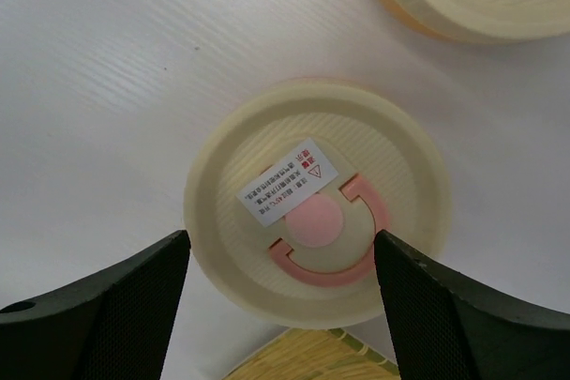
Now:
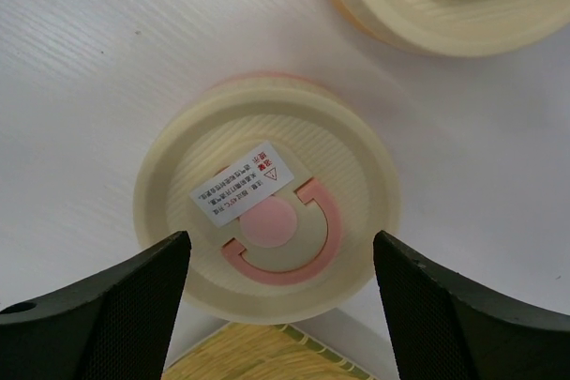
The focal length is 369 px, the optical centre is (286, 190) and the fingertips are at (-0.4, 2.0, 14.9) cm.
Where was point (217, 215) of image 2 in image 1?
[264, 215]
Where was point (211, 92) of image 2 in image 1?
[257, 94]
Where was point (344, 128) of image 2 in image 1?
[390, 121]
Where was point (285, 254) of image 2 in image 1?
[333, 254]
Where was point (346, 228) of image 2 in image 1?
[394, 226]
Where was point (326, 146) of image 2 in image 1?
[370, 142]
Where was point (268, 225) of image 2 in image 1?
[314, 223]
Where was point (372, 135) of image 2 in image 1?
[420, 127]
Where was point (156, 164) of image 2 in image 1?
[204, 167]
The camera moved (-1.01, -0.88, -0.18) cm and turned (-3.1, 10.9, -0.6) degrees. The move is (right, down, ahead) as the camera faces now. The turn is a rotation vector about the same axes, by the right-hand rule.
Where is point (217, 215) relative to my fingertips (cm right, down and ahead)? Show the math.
In image 1: (264, 215)
Lens distortion: small
Corrected for the turn = (264, 215) rotated by (3.1, -10.9, 0.6) degrees = (192, 195)
Disparity in x = 192 - 217 = -25 px
Pixels from centre = 192 - 286 = -94 px
Depth = (focal length * move right - pixels from centre * move ahead) / disparity = (369 * (-1.01) - (-94) * (-0.18)) / (-25) = (-372.69 - 16.92) / (-25) = -389.61 / (-25) = 15.6 cm
Right of the camera = (x - centre x) * depth / focal length = (217 - 286) * 15.6 / 369 = -2.9 cm
Down from the camera = (y - centre y) * depth / focal length = (215 - 190) * 15.6 / 369 = 1.1 cm
From the fingertips = (right, down, depth) - fingertips = (-2.9, 1.1, 15.6) - (-0.4, 2.0, 14.9) = (-2.5, -0.9, 0.7) cm
Between the fingers? maybe
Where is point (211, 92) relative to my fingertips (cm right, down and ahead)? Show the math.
In image 1: (257, 94)
Lens distortion: small
Corrected for the turn = (257, 94) rotated by (3.1, -10.9, 0.6) degrees = (184, 68)
Disparity in x = 184 - 211 = -27 px
Pixels from centre = 184 - 286 = -102 px
Depth = (focal length * move right - pixels from centre * move ahead) / disparity = (369 * (-1.01) - (-102) * (-0.18)) / (-27) = (-372.69 - 18.36) / (-27) = -391.05 / (-27) = 14.5 cm
Right of the camera = (x - centre x) * depth / focal length = (211 - 286) * 14.5 / 369 = -2.9 cm
Down from the camera = (y - centre y) * depth / focal length = (92 - 190) * 14.5 / 369 = -3.9 cm
From the fingertips = (right, down, depth) - fingertips = (-2.9, -3.9, 14.5) - (-0.4, 2.0, 14.9) = (-2.5, -5.9, -0.4) cm
Between the fingers? no
